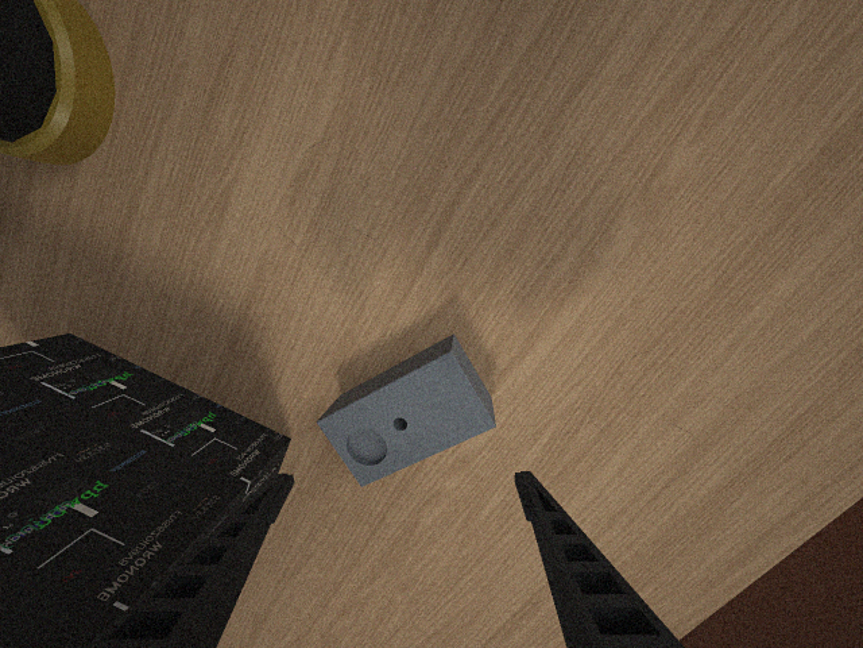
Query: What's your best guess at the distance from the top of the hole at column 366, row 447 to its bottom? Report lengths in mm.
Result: roughly 4 mm
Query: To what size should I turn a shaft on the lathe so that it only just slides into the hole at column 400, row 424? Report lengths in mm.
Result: roughly 7 mm
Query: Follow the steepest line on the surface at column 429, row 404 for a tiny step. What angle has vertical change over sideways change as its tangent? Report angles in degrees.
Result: roughly 0°
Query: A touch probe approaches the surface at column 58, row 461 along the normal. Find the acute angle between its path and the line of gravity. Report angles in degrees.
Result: roughly 90°
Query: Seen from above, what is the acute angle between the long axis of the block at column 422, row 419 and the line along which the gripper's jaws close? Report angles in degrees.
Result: roughly 30°
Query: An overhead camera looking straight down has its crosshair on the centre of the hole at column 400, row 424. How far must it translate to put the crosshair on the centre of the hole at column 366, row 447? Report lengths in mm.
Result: roughly 23 mm
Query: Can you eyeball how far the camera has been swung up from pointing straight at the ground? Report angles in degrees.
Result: roughly 15°
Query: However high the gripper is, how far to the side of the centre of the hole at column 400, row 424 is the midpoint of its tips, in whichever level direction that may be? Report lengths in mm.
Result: roughly 13 mm
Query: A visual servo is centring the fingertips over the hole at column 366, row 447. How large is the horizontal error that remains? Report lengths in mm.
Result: roughly 36 mm
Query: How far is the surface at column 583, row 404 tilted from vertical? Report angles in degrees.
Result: roughly 90°
